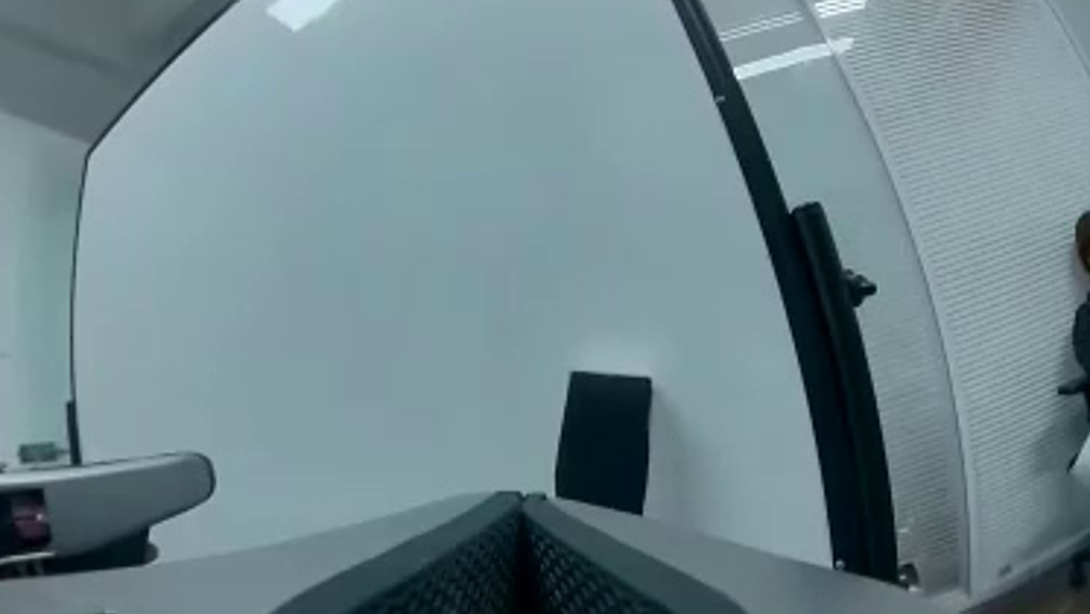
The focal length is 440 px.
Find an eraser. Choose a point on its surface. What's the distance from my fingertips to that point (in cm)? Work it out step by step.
Where the fingertips would meet: at (499, 469), depth ≈ 10.7 cm
Eraser: at (603, 437), depth ≈ 24.8 cm
Forward = object depth - fingertip depth = 24.8 - 10.7 = 14.1 cm
Right of the fingertips ≈ 5.2 cm
Down from the fingertips ≈ 5.0 cm
Total distance = √(forward² + right² + down²) = √(14.1² + 5.2² + 5.0²) = 15.8 cm
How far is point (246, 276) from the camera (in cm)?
42.8
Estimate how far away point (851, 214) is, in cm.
113.3
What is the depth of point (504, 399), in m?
0.306
